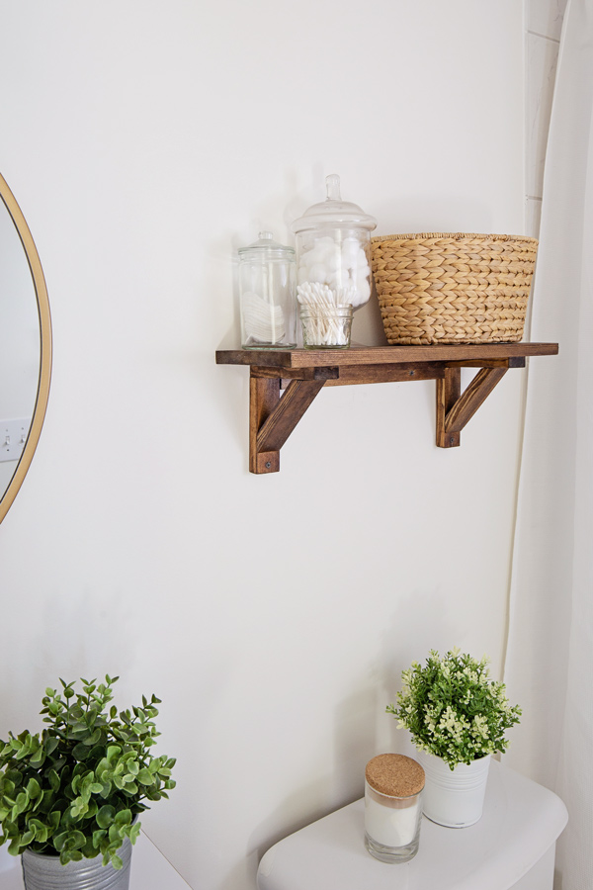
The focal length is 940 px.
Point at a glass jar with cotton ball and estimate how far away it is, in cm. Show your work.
Position in the image: (331, 268)
Endpoints: (325, 347), (339, 177)
Apparent size = sqrt((339 - 325)^2 + (347 - 177)^2) = 171 px
Real size ≈ 21.1 cm
Distance from the camera = focal length * real size / apparent size = 940 * 21.1 / 171 = 116.0 cm
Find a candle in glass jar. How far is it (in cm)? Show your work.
Position in the image: (392, 807)
Endpoints: (391, 861), (393, 754)
Apparent size = sqrt((393 - 391)^2 + (861 - 754)^2) = 107 px
Real size ≈ 14.4 cm
Distance from the camera = focal length * real size / apparent size = 940 * 14.4 / 107 = 126.5 cm
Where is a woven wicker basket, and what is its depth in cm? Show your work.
Position in the image: (454, 286)
Endpoints: (377, 286), (529, 286)
Apparent size = 529 - 377 = 152 px
Real size ≈ 20.0 cm
Distance from the camera = focal length * real size / apparent size = 940 * 20.0 / 152 = 123.7 cm
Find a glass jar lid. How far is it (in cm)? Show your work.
Position in the image: (334, 212)
Endpoints: (293, 222), (374, 217)
Apparent size = sqrt((374 - 293)^2 + (222 - 217)^2) = 81 px
Real size ≈ 10.2 cm
Distance from the camera = focal length * real size / apparent size = 940 * 10.2 / 81 = 118.4 cm
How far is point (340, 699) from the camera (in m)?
1.40
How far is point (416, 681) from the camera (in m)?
1.39
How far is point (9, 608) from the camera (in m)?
1.09
